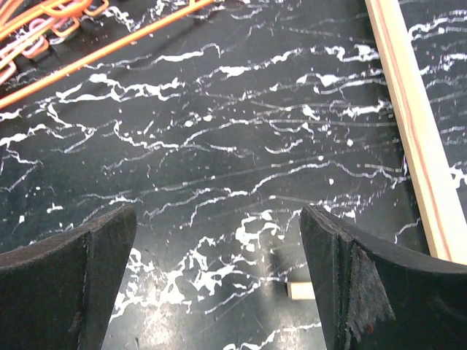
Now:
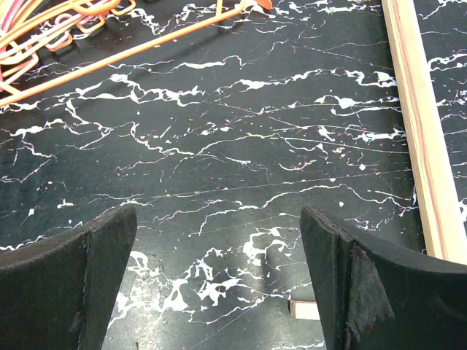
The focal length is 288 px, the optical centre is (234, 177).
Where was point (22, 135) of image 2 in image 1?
[6, 144]
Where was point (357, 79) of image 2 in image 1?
[338, 55]
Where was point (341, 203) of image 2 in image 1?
[331, 181]
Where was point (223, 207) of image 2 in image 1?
[212, 196]
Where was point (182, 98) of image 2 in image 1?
[163, 91]
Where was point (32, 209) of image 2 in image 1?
[22, 216]
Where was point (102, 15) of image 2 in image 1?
[76, 17]
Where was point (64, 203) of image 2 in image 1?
[53, 207]
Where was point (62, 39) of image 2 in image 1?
[38, 44]
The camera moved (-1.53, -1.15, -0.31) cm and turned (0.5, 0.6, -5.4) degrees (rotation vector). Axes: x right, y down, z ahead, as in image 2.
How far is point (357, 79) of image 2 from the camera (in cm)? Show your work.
Match in image 1: (338, 55)
Lens distortion: small
Corrected for the turn = (338, 55) rotated by (-0.5, -0.6, 5.4) degrees = (345, 69)
Parallax in x = 345 - 357 = -12 px
Pixels from centre = 345 - 234 = 111 px
Depth = (focal length · move right - pixels from centre · move ahead) / parallax = (288 · (-1.53) - 111 · (-0.31)) / (-12) = (-440.64 - (-34.41)) / (-12) = -406.23 / (-12) = 33.9 cm
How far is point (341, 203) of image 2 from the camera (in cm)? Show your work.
Match in image 1: (331, 181)
Lens distortion: small
Corrected for the turn = (331, 181) rotated by (-0.5, -0.6, 5.4) degrees = (327, 192)
Parallax in x = 327 - 341 = -14 px
Pixels from centre = 327 - 234 = 93 px
Depth = (focal length · move right - pixels from centre · move ahead) / parallax = (288 · (-1.53) - 93 · (-0.31)) / (-14) = (-440.64 - (-28.83)) / (-14) = -411.81 / (-14) = 29.4 cm
